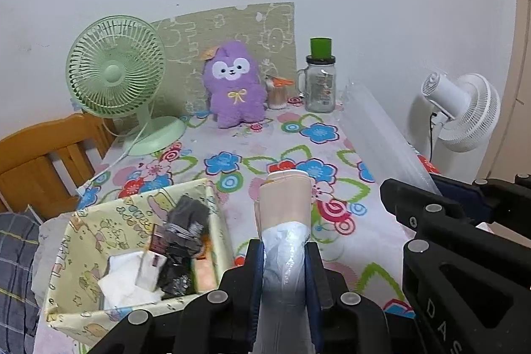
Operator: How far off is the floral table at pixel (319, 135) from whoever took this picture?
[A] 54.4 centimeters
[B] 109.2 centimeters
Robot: [A] 54.4 centimeters
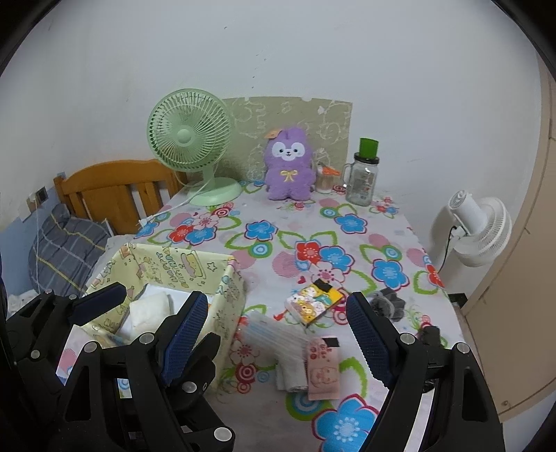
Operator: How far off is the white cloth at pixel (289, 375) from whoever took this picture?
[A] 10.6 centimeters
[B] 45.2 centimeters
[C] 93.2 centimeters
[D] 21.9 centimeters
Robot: [D] 21.9 centimeters
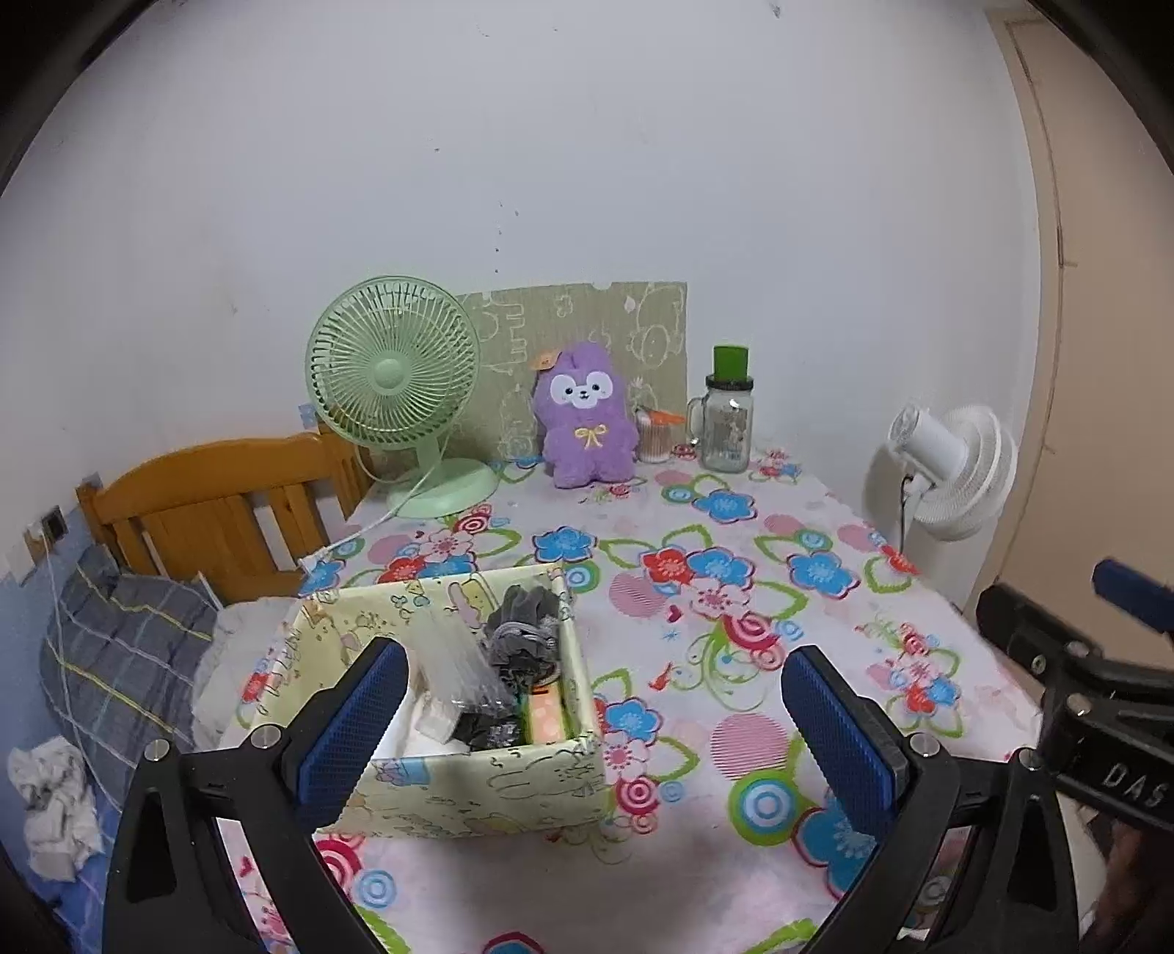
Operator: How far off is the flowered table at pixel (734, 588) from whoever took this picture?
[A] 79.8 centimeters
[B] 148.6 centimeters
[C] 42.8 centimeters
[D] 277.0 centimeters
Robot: [C] 42.8 centimeters
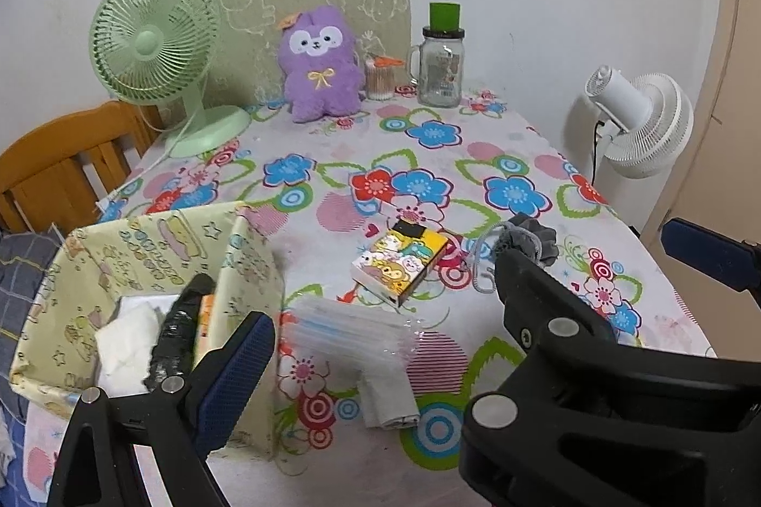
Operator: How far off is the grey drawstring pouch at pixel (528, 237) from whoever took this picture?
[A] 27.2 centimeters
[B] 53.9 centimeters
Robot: [A] 27.2 centimeters
